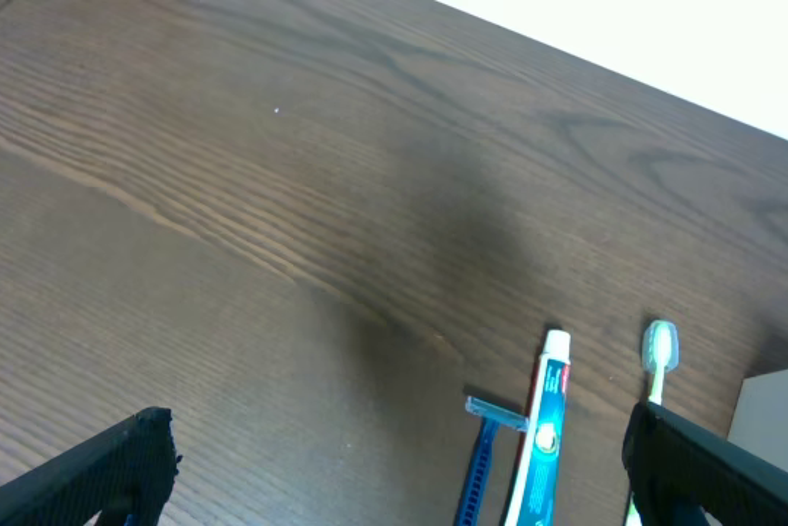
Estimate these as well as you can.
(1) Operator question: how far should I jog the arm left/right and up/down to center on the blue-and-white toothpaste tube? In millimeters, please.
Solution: 91 right and 186 down
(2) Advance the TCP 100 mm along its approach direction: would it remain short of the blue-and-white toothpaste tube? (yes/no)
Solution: Yes.
